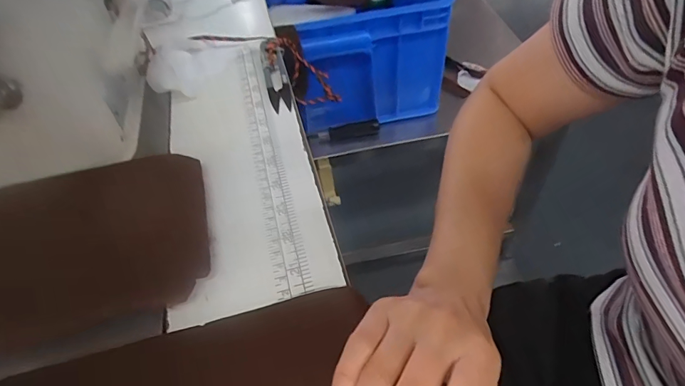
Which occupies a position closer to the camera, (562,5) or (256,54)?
(562,5)

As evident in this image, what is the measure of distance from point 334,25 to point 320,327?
0.458 metres

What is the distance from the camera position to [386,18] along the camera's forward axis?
23.24 inches

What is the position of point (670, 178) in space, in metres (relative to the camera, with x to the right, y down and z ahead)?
(0.163, -0.007, 0.212)

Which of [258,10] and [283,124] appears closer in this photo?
[283,124]

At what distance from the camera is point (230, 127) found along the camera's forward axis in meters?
0.361

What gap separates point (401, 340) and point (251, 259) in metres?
0.115

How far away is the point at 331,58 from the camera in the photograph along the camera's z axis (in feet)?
2.038

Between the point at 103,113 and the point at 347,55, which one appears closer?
the point at 103,113

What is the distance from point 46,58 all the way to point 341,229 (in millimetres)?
903

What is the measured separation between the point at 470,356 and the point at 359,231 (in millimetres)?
981

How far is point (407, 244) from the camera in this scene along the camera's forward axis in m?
1.012

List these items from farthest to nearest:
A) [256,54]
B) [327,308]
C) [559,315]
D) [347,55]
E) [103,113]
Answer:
[347,55] > [256,54] > [559,315] > [103,113] > [327,308]

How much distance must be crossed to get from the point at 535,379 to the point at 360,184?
2.567 ft

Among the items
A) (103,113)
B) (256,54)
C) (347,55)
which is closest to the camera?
(103,113)

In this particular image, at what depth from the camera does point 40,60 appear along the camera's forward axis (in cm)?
29.7

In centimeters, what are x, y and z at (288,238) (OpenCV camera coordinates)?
(-3.7, 3.1, 28.8)

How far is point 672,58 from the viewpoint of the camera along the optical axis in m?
0.222

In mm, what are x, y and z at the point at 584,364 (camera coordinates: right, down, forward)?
(197, 140, 346)

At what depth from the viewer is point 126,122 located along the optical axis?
0.353m

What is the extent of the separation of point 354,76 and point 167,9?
27.6 cm

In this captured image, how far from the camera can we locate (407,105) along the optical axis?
742 millimetres

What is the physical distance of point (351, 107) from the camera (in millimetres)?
712
